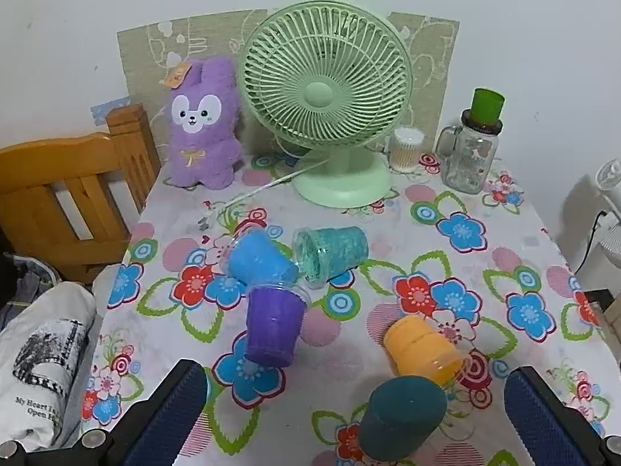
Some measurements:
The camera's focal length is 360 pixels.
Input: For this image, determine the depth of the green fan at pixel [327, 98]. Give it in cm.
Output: 39.2
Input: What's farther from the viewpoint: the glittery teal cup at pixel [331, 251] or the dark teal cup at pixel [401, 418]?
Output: glittery teal cup
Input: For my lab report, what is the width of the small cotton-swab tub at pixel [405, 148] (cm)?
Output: 6.4
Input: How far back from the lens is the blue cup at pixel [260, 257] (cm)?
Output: 42.1
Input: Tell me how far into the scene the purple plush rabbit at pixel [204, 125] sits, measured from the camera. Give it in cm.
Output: 51.5
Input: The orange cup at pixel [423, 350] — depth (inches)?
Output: 13.8
